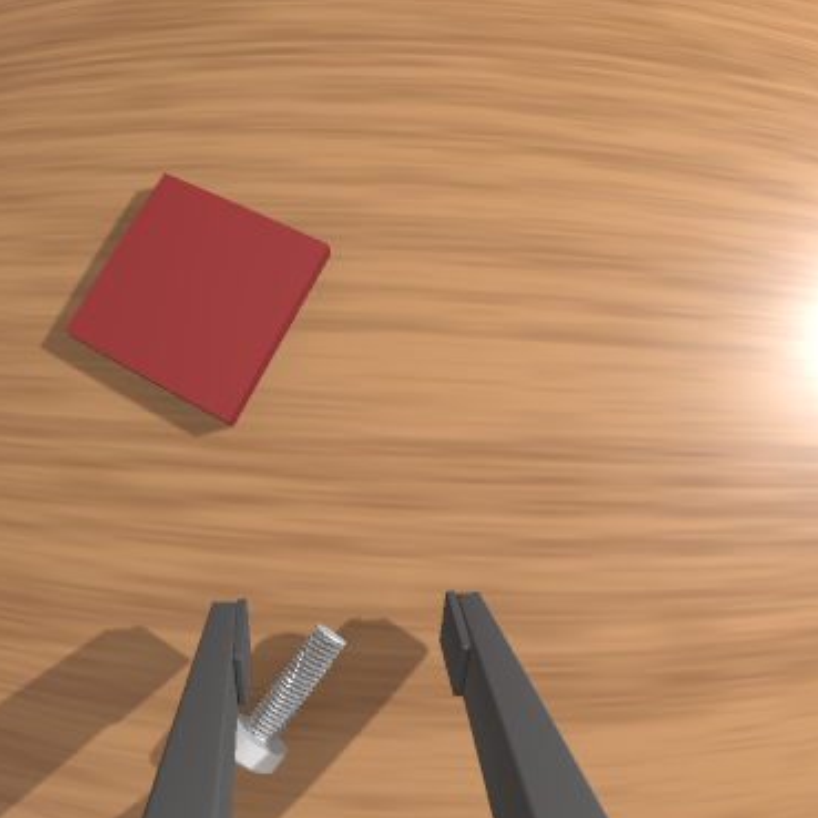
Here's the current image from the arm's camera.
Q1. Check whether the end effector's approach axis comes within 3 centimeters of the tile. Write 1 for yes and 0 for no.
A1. 0

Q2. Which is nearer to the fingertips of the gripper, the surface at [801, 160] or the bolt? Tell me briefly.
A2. Closer one's the bolt.

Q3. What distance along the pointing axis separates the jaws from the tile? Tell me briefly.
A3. 5.2 centimeters in the pointing direction.

